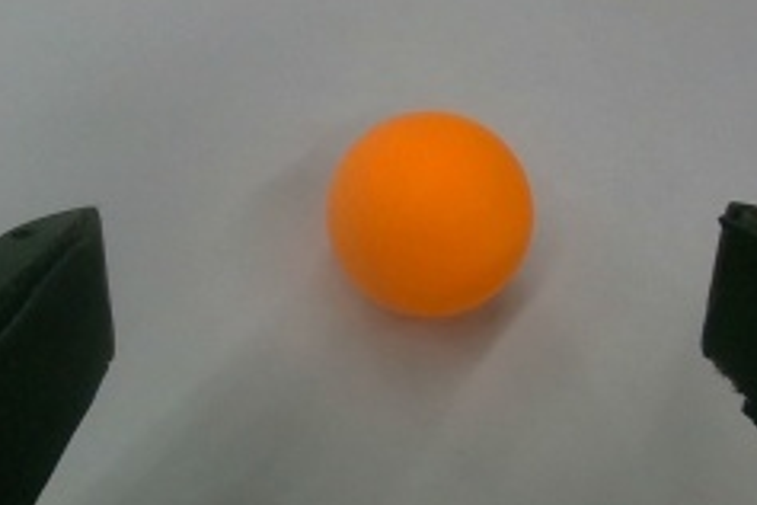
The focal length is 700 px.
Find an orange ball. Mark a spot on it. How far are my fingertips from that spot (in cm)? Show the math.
Where the fingertips would meet: at (398, 241), depth ≈ 11.4 cm
Orange ball: at (429, 190), depth ≈ 12.2 cm
Ahead = object depth - fingertip depth = 12.2 - 11.4 = 0.8 cm
Right of the fingertips ≈ 0.6 cm
Down from the fingertips ≈ -0.8 cm
Straight-line distance = √(ahead² + right² + down²) = √(0.8² + 0.6² + (-0.8)²) = 1.3 cm
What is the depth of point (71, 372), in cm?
8.0
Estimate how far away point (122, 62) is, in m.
0.178
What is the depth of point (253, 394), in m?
0.135
